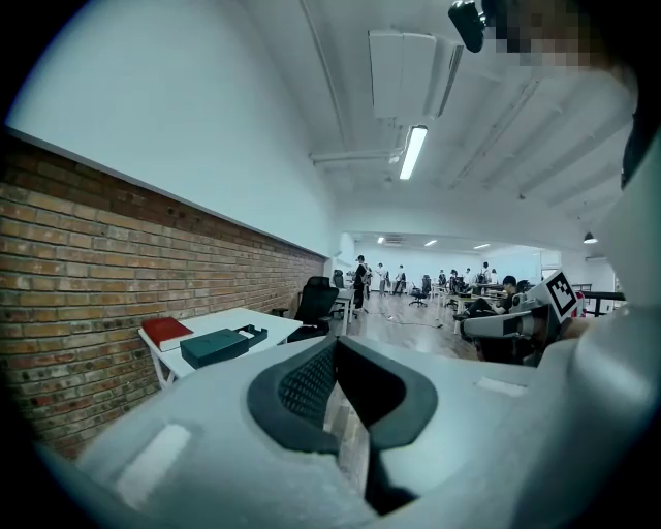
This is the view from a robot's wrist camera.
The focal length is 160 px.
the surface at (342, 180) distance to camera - 314 centimetres
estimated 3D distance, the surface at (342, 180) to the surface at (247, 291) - 291 centimetres
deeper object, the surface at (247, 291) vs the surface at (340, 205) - the surface at (340, 205)
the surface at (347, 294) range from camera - 235 centimetres
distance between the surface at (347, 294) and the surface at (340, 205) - 226 centimetres
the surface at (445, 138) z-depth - 179 centimetres
